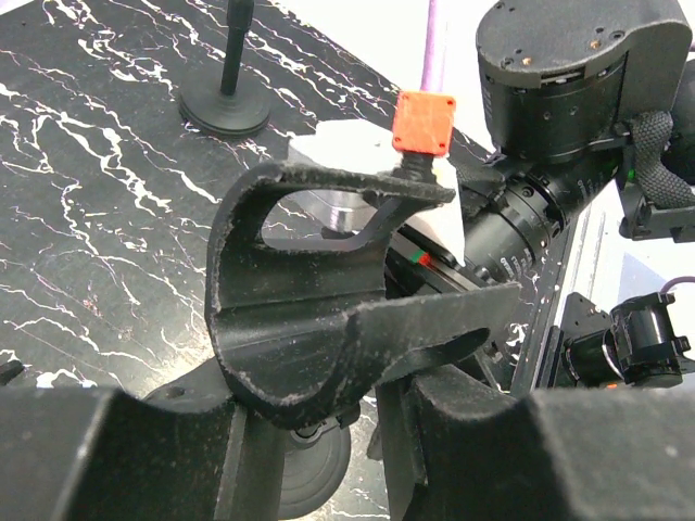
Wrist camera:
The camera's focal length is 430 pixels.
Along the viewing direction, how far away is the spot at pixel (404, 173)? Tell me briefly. 13.6cm.
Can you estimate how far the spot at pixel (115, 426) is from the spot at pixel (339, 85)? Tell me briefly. Approximately 62.9cm.
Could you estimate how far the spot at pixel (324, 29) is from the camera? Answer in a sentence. It's about 64.5cm away.
